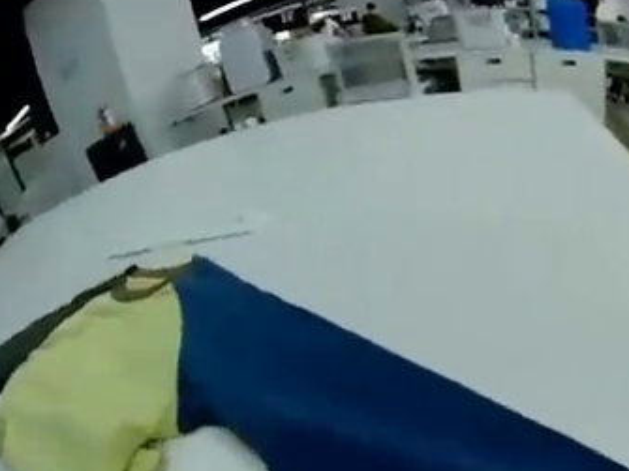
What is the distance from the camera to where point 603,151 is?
40.8 centimetres

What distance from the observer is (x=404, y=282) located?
0.285m

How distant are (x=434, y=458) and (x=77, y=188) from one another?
3659mm

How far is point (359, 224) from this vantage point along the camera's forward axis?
1.269 feet

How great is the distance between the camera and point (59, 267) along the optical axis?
659 mm

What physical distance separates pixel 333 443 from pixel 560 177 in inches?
14.25

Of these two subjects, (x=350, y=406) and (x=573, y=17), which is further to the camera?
(x=573, y=17)

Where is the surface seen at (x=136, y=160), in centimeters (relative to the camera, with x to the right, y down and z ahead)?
(-124.8, -57.7, 256.8)

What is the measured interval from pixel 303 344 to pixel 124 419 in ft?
0.456

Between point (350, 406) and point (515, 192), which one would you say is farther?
point (515, 192)

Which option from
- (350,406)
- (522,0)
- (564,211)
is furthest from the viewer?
(522,0)

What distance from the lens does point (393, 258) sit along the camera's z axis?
1.038ft

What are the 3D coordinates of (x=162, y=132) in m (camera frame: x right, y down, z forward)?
(-1.145, -0.813, 2.777)

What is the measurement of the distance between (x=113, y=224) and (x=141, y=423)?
0.597 m

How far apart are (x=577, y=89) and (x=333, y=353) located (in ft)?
6.892

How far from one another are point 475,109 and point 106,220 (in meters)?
0.762

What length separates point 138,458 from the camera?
199 mm

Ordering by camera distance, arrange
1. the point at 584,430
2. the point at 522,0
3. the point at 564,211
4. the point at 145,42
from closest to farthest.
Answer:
1. the point at 584,430
2. the point at 564,211
3. the point at 145,42
4. the point at 522,0

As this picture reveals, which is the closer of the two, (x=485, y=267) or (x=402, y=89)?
(x=485, y=267)

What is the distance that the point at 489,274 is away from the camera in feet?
0.859

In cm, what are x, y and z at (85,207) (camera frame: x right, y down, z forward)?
(-67.8, -12.2, 104.2)

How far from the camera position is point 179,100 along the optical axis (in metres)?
2.927

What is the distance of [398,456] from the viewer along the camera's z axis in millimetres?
156
